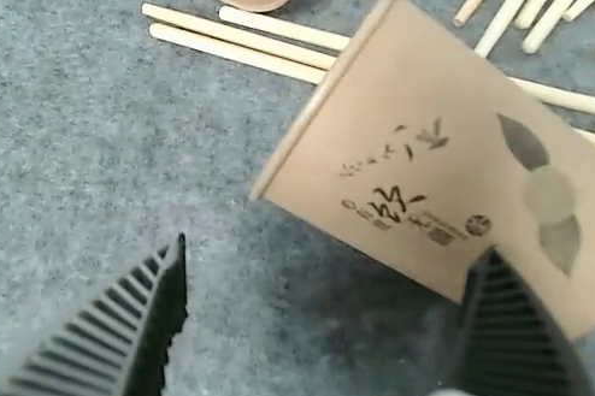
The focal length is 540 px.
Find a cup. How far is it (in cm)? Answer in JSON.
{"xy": [439, 191], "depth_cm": 11.6}
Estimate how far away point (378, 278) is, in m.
0.17
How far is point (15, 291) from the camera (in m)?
0.18
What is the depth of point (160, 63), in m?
0.20
